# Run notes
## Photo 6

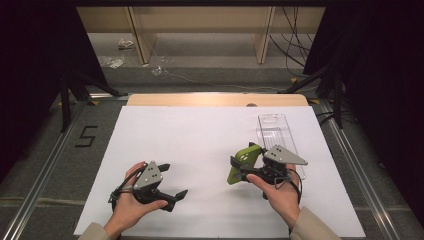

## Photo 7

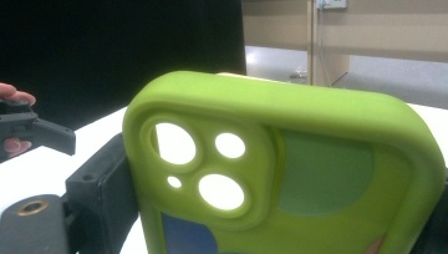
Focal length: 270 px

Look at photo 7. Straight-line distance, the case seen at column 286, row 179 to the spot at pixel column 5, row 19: 1174 millimetres.
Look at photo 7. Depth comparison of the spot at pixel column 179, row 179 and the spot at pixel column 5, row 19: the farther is the spot at pixel column 5, row 19.
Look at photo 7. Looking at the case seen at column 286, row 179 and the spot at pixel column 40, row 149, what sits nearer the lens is the case seen at column 286, row 179.
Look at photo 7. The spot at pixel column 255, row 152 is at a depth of 67 millimetres.
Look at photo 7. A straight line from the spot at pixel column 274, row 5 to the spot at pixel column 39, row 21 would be 1302 millimetres long.
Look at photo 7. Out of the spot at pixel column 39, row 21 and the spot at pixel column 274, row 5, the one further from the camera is the spot at pixel column 274, row 5.
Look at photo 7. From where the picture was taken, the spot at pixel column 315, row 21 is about 1598 millimetres away.
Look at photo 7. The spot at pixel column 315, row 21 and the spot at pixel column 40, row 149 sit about 1580 millimetres from each other.
